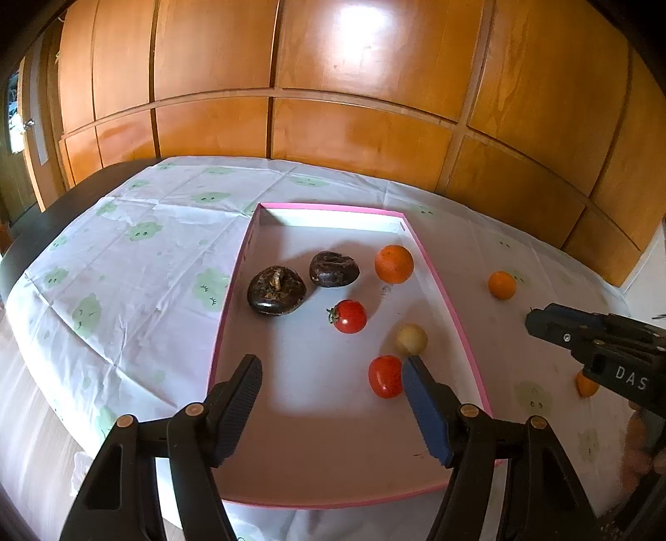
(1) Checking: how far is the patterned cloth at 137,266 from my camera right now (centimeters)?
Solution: 23.7 cm.
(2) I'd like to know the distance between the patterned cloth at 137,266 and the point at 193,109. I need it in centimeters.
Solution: 46.8 cm.
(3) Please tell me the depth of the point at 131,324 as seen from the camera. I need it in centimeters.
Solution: 18.4 cm.
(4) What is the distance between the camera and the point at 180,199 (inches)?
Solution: 13.5 in.
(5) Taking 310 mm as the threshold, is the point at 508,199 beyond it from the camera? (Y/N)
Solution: Y.
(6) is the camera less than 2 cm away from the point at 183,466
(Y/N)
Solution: N.
